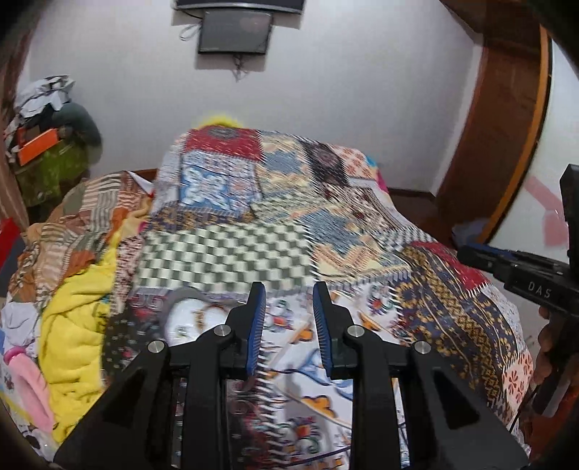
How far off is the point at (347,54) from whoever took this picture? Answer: 1054 mm
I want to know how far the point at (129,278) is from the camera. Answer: 263 mm
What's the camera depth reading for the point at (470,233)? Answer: 1280 mm
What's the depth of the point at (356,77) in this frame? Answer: 1178 mm
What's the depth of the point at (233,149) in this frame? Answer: 606 mm
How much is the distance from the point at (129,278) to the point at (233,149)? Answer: 469 mm
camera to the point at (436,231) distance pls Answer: 1630 mm
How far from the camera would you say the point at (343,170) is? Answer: 727 mm
